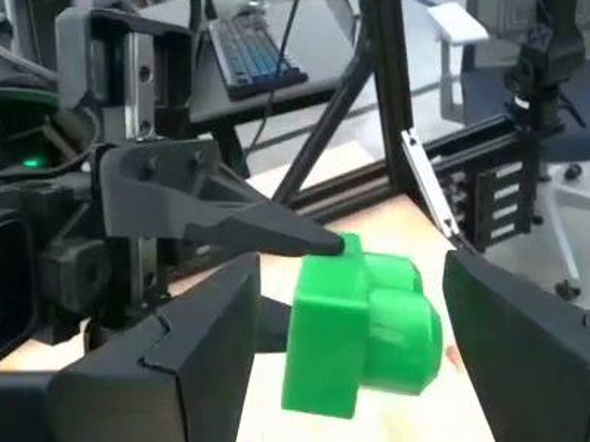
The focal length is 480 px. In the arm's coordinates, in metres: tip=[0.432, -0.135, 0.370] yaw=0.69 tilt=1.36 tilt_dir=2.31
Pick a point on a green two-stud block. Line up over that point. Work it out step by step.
Green two-stud block: pixel (363, 327)
Where the gripper would land: (364, 339)
Error right in the image ≈ 0.001 m
Error up in the image ≈ 0.002 m
Image right, in the arm's axes = (cos(yaw), sin(yaw)) = (cos(0.69), sin(0.69)) = (0.771, 0.637)
Image up, in the arm's axes = (-sin(yaw), cos(yaw)) = (-0.637, 0.771)
Move = error right × image right + error up × image up = 0.001 × (0.771, 0.637) + 0.002 × (-0.637, 0.771) = (-0.001, 0.002) m
Goal = tip + move = (0.432, -0.135) + (-0.001, 0.002) = (0.431, -0.133) m
Length of the move = √((-0.001)² + 0.002²) = 0.002 m
Lined up already (within 0.02 m)? 0.002 < 0.02, so yes
